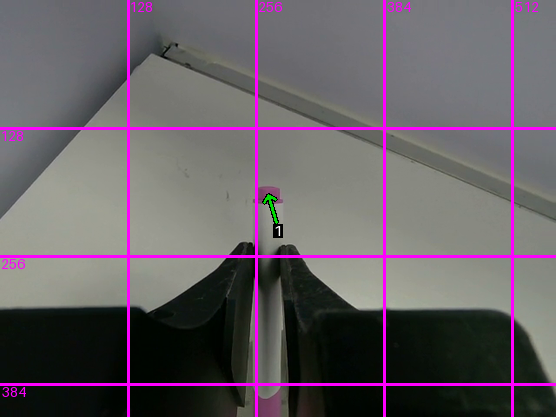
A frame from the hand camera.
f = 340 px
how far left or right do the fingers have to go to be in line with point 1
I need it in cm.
0.1 cm right
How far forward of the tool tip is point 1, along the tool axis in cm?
1.2 cm
